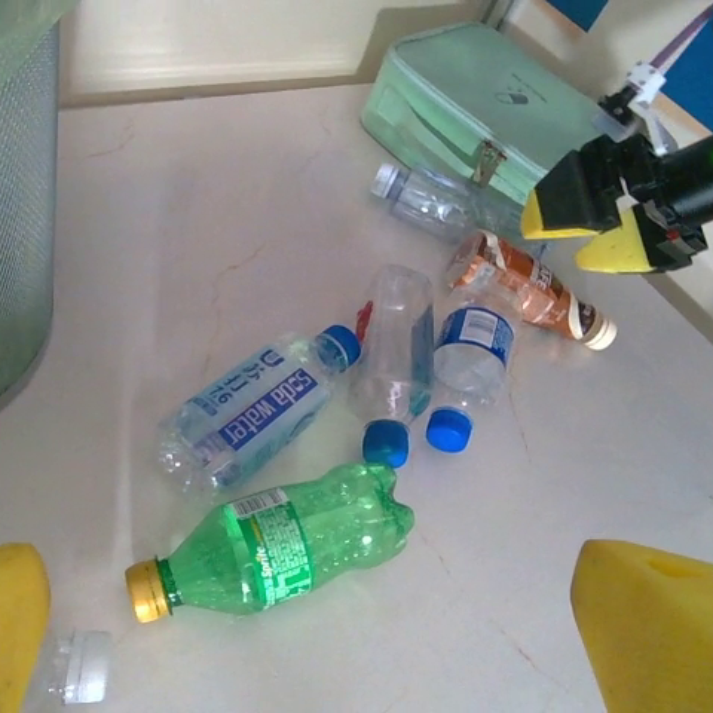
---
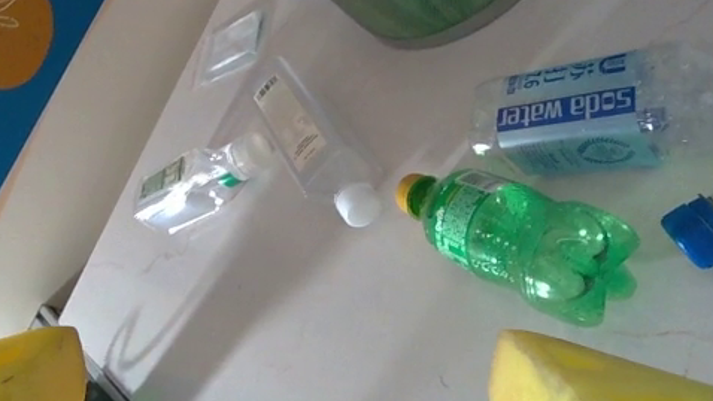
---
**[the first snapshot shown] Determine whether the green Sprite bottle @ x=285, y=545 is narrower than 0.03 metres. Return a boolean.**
false

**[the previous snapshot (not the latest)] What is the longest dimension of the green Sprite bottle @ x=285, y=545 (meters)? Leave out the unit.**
0.154

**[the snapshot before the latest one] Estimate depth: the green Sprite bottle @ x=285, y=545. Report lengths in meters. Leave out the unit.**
0.304

